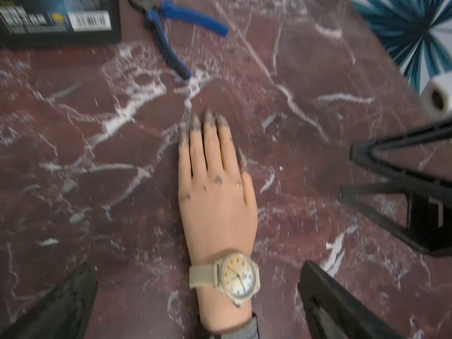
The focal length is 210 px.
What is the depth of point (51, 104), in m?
0.236
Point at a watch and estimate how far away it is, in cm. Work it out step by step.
Location: (235, 280)
Edge pixels: (200, 264), (259, 288)
Apparent size = √((259 − 200)² + (288 − 264)²) = 64 px
Actual size ≈ 5.0 cm
Depth = focal length × actual size / apparent size = 210 × 5.0 / 64 = 16.4 cm
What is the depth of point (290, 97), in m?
0.330
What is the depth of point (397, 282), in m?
0.258
